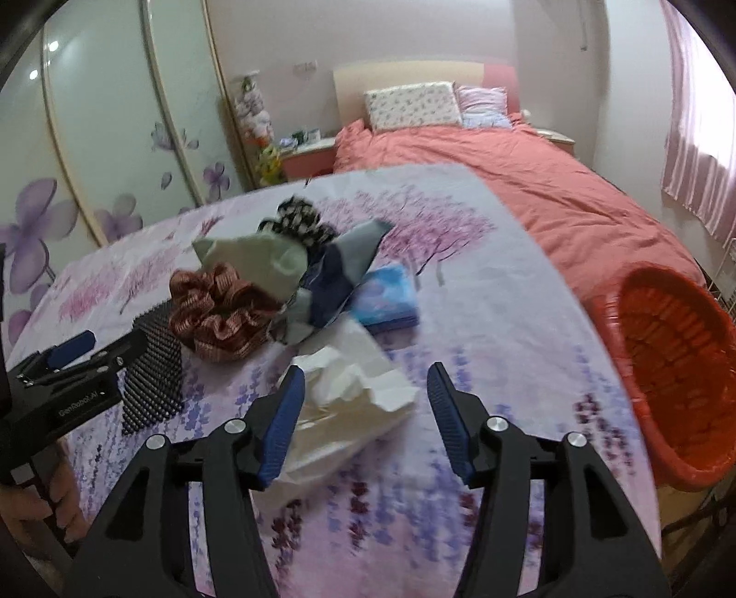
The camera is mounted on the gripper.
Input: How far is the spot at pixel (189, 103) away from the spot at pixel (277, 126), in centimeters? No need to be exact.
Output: The distance is about 82cm.
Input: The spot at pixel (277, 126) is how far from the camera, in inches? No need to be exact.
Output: Maybe 75in.
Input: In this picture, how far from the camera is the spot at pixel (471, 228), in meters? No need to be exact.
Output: Close to 0.28m.
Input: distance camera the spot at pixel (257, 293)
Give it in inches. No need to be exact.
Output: The spot at pixel (257, 293) sits about 8in away.
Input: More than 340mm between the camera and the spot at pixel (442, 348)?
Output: No.
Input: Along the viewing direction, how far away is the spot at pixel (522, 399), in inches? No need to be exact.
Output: Looks like 6in.
